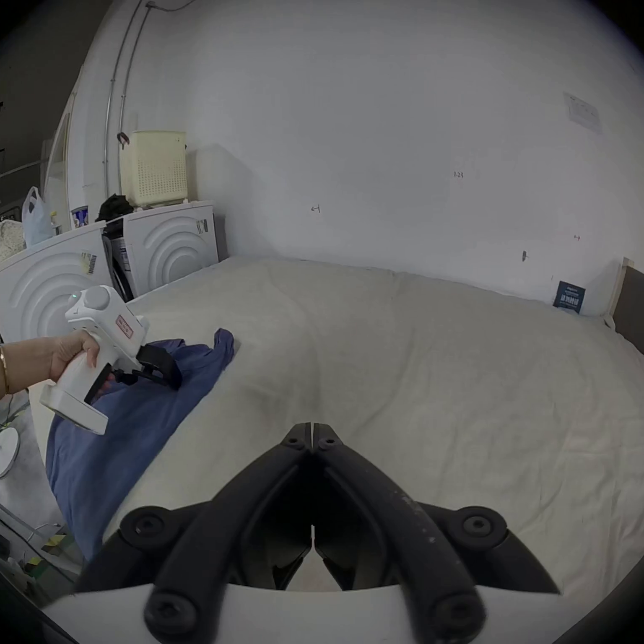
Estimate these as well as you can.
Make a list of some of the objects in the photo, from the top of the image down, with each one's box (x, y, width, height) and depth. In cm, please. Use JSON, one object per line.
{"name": "cream plastic basket", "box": [119, 130, 69, 77], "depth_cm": 92.9}
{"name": "white washing machine", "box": [123, 201, 95, 96], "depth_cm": 95.1}

